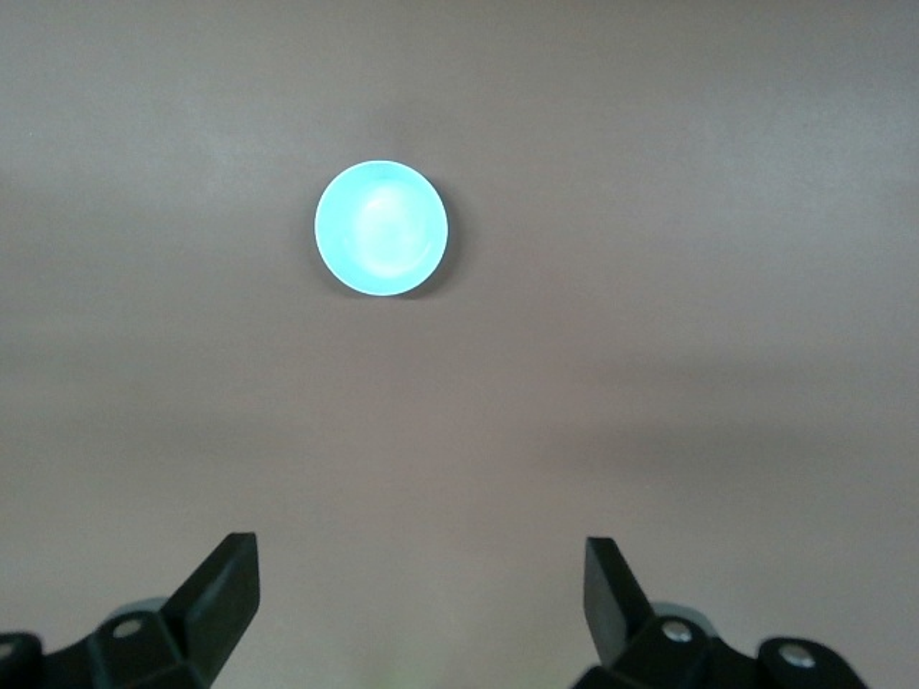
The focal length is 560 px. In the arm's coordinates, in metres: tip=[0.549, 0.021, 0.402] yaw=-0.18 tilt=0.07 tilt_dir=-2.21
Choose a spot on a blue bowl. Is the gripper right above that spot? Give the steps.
Blue bowl: pixel (381, 216)
Going straight down, the gripper lands at: (460, 334)
Gap right in the picture ~ -0.073 m
Gap up in the picture ~ 0.118 m
Picture right, in the arm's axes = (cos(yaw), sin(yaw)) = (cos(-0.18), sin(-0.18)) = (0.984, -0.179)
Picture up, in the arm's axes = (-sin(yaw), cos(yaw)) = (0.179, 0.984)
Move = gap right * picture right + gap up * picture up = -0.073 * (0.984, -0.179) + 0.118 * (0.179, 0.984) = (-0.051, 0.129) m
New position = tip + move = (0.549, 0.021) + (-0.051, 0.129) = (0.498, 0.150) m
Distance to move = sqrt((-0.051)**2 + 0.129**2) = 0.139 m
Lined up (within 0.02 m)? 0.139 >= 0.02, so no
